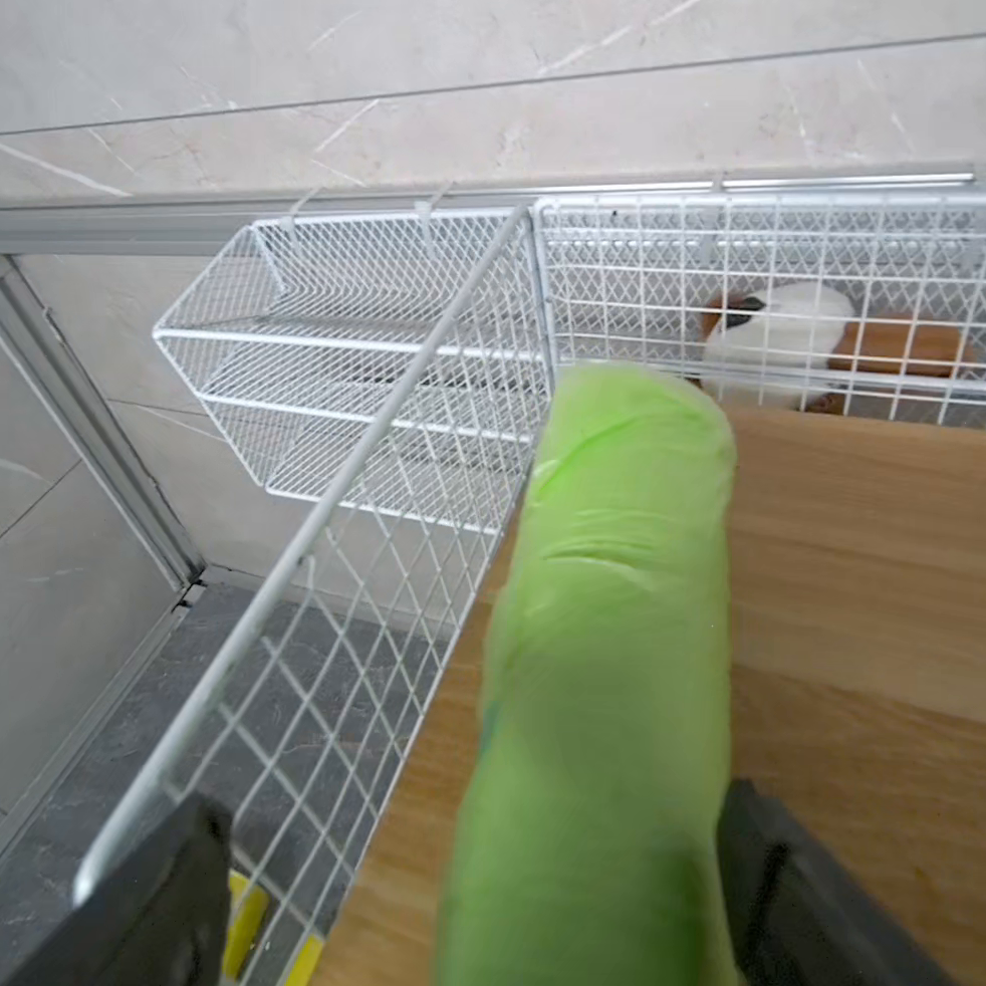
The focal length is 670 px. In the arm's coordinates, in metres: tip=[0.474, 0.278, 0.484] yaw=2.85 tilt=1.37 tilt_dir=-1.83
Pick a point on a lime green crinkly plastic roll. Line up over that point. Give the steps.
Lime green crinkly plastic roll: at (579, 931)
Where the gripper would land: (538, 964)
Offset right in the picture: about 0.010 m
Offset up in the picture: about -0.010 m, ignoring height (the point only appears above the landing spot because of the viewpoint)
Picture right, in the arm's axes = (cos(yaw), sin(yaw)) = (cos(2.85), sin(2.85)) = (-0.958, 0.287)
Picture up, in the arm's axes = (-sin(yaw), cos(yaw)) = (-0.287, -0.958)
Move = offset right * picture right + offset up * picture up = 0.010 * (-0.958, 0.287) + (-0.010) * (-0.287, -0.958) = (-0.007, 0.012) m
Target = tip + move = (0.474, 0.278) + (-0.007, 0.012) = (0.467, 0.290) m
Length of the move = sqrt((-0.007)^2 + 0.012^2) = 0.014 m
Lined up to begin with (within 0.02 m)? 0.014 < 0.02, so yes
